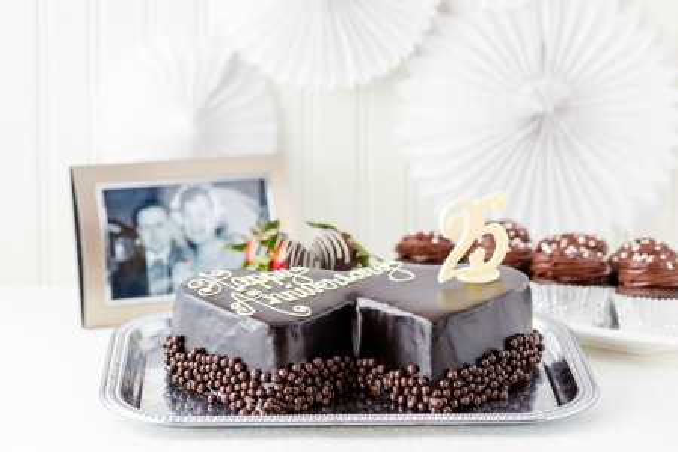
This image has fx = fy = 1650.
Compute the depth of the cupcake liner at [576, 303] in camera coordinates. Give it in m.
~1.484 m
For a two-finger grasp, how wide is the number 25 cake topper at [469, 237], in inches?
~2.1 in
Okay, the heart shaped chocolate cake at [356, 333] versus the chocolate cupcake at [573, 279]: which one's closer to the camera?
The heart shaped chocolate cake
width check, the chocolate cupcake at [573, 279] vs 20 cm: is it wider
No
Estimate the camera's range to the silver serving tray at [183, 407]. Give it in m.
~1.238 m
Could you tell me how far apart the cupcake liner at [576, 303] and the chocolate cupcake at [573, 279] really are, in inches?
~1.0 in
